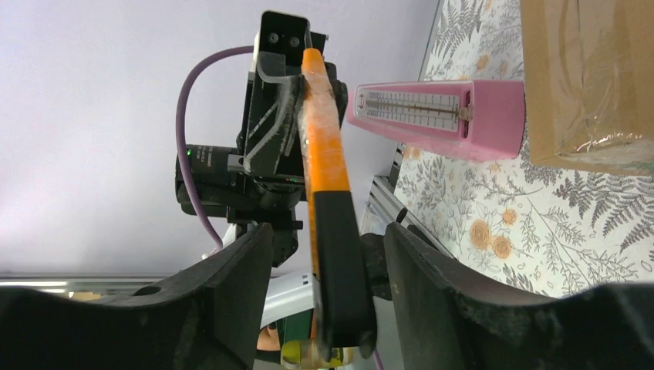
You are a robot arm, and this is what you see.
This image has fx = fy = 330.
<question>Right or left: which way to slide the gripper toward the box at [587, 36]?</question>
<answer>Right</answer>
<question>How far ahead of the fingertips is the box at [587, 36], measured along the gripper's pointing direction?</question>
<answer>12.0cm</answer>
